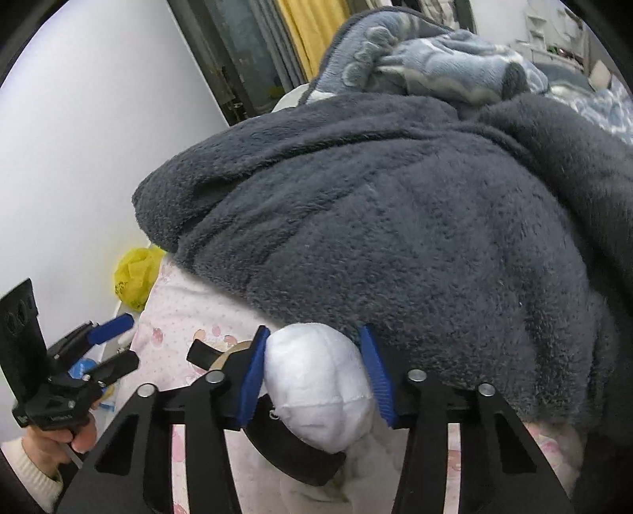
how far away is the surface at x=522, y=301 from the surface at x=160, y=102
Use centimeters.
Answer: Straight line: 193.8 centimeters.
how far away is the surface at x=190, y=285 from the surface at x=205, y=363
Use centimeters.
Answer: Straight line: 11.3 centimeters.
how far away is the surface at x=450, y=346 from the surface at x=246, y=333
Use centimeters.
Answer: Straight line: 15.5 centimeters.
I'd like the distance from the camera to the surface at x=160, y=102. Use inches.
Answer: Approximately 44.2 inches.
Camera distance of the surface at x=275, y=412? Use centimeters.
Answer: The surface at x=275, y=412 sits about 8.6 centimeters away.
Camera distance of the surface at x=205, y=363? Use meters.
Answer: Somewhere near 0.170 meters.
